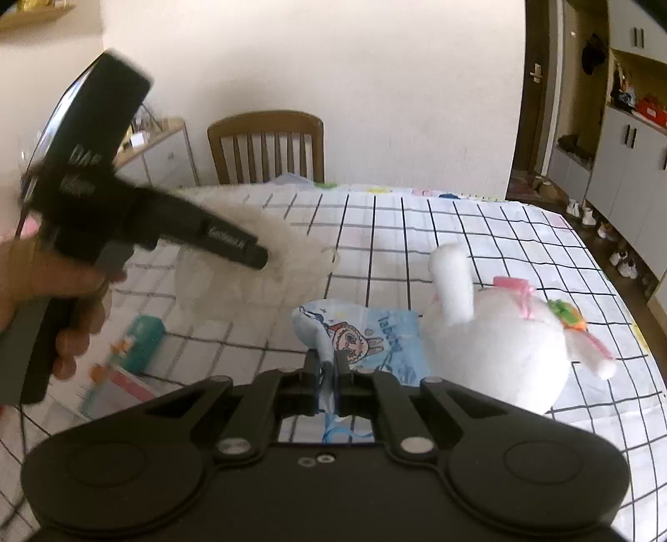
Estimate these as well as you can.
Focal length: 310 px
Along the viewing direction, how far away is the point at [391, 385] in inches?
around 3.4 inches

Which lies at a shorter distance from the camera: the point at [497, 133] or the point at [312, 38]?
the point at [312, 38]

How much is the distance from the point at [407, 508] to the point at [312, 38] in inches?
around 45.2 inches

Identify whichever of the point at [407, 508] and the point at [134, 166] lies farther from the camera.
the point at [134, 166]

